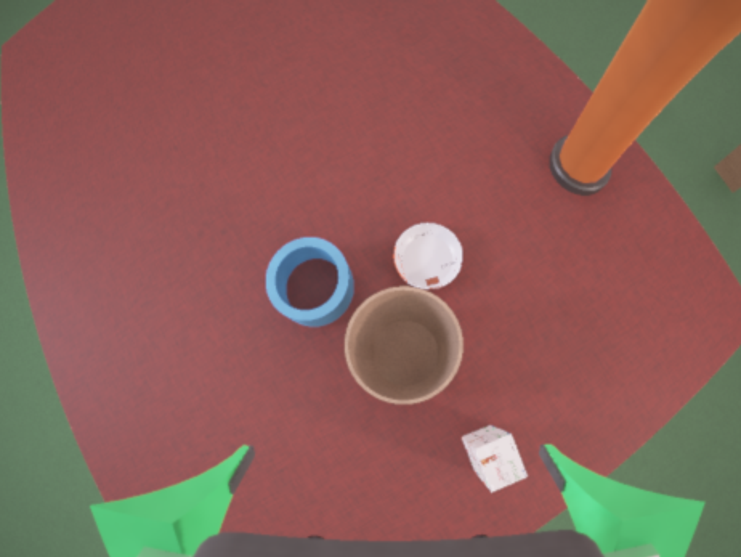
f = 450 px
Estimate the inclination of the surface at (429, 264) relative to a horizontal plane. 0°.
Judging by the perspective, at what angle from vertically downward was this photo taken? 15°.
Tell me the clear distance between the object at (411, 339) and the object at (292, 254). 3.7 centimeters.
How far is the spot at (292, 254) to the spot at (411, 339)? 17.4 centimeters.
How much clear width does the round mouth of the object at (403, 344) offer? 10.8 centimeters.
